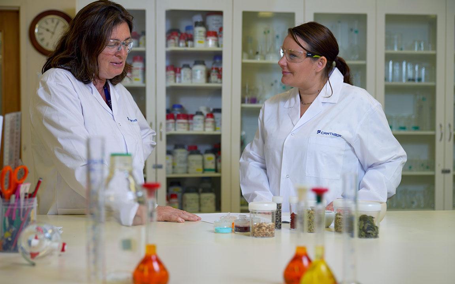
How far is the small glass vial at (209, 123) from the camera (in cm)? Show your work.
Opposite edges: (209, 112), (209, 131)
Actual size ≈ 13.9 cm
Size in pixels = 131 - 112 = 19 px
Focal length ≈ 460 px
Depth = focal length · actual size / size in pixels = 460 · 13.9 / 19 = 336.5 cm
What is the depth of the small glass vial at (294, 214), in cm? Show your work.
Opposite edges: (293, 196), (293, 229)
Actual size ≈ 10.7 cm
Size in pixels = 229 - 196 = 33 px
Depth = focal length · actual size / size in pixels = 460 · 10.7 / 33 = 149.2 cm
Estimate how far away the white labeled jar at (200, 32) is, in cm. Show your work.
Opposite edges: (199, 21), (199, 47)
Actual size ≈ 19.4 cm
Size in pixels = 47 - 21 = 26 px
Depth = focal length · actual size / size in pixels = 460 · 19.4 / 26 = 343.2 cm
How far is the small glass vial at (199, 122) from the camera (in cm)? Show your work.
Opposite edges: (198, 111), (198, 131)
Actual size ≈ 15.0 cm
Size in pixels = 131 - 111 = 20 px
Depth = focal length · actual size / size in pixels = 460 · 15.0 / 20 = 345.0 cm
